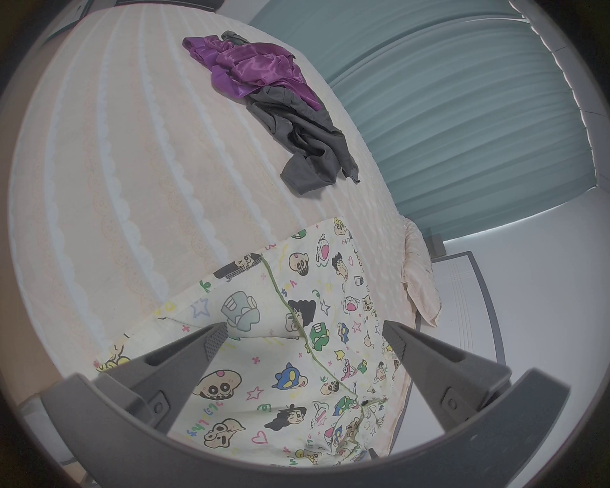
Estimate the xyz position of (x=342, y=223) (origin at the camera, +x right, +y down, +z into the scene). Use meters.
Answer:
(0.088, -0.049, 0.382)

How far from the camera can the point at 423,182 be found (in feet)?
3.81

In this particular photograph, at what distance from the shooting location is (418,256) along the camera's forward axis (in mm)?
756

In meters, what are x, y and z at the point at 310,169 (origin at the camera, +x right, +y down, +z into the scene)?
(0.012, -0.136, 0.285)

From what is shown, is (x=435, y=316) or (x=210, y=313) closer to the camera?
(x=210, y=313)

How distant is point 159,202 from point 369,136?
1546 millimetres

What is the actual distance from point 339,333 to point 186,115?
44.2 cm

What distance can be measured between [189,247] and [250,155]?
0.18 m

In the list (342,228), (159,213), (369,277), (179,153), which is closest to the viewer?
(159,213)

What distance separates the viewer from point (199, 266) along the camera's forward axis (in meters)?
0.16

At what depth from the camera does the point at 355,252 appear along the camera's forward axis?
0.39 metres

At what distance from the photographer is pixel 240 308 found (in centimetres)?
17.8

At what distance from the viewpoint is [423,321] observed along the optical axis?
750 mm

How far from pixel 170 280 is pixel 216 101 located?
305mm

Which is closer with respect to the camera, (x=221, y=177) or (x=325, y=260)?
(x=221, y=177)

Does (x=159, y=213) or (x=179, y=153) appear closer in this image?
(x=159, y=213)

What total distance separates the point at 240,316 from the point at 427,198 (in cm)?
163.1

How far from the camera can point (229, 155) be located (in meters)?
0.22

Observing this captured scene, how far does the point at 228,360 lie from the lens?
0.437ft

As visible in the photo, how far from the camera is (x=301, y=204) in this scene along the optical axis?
30.6cm

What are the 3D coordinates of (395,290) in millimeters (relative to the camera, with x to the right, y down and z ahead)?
(352, 179, 576)

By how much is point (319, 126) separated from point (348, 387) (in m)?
0.53

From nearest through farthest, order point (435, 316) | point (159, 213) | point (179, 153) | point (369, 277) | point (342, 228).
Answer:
point (159, 213) < point (179, 153) < point (342, 228) < point (369, 277) < point (435, 316)
